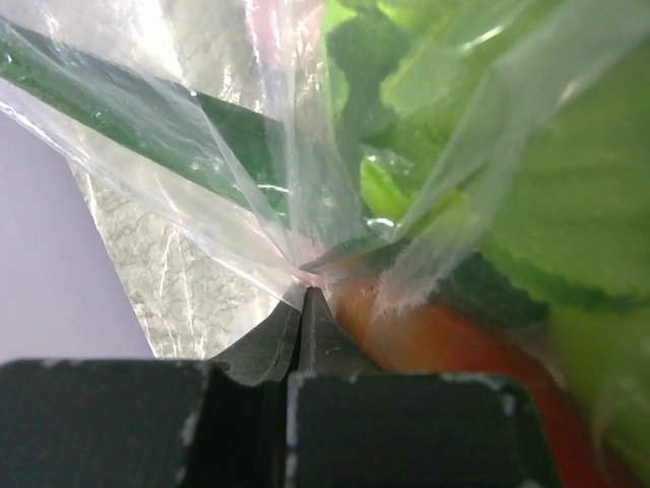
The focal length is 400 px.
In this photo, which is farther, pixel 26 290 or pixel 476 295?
pixel 26 290

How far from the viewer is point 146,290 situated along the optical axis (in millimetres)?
245

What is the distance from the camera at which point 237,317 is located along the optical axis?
0.21m

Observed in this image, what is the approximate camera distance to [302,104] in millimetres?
147

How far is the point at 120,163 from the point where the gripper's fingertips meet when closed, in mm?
141

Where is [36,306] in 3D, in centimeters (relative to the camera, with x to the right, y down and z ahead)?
(-18.4, 3.8, 25.2)

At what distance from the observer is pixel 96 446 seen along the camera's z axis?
3.0 centimetres

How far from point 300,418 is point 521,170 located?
0.10 m

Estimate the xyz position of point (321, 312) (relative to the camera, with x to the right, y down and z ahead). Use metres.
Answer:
(-0.001, 0.019, 0.113)

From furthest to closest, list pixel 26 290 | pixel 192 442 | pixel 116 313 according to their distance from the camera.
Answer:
pixel 116 313 → pixel 26 290 → pixel 192 442

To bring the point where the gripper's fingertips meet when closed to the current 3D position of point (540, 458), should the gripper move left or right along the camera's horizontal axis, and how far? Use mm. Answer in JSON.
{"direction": "right", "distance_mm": 22}

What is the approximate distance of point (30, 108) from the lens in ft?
0.79

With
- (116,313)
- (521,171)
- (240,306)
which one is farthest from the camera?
(116,313)

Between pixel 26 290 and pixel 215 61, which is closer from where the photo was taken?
pixel 215 61

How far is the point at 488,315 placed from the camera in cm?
12.5

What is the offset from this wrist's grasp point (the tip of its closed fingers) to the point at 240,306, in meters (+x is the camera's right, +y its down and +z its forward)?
(-0.037, 0.013, 0.054)

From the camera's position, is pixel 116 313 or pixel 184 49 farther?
pixel 116 313

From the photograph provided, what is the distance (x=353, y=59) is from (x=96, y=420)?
127 millimetres

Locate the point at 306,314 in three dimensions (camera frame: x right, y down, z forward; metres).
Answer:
(-0.005, 0.019, 0.112)

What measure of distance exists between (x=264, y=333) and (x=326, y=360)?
2.2 centimetres

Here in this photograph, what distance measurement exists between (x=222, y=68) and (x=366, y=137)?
0.227 feet

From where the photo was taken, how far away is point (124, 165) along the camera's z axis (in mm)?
216

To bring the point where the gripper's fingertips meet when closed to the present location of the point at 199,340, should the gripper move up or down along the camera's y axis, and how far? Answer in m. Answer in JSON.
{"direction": "down", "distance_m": 0.038}

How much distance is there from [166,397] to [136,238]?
0.729ft

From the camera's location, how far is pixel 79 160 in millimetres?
230

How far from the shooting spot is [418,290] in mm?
133
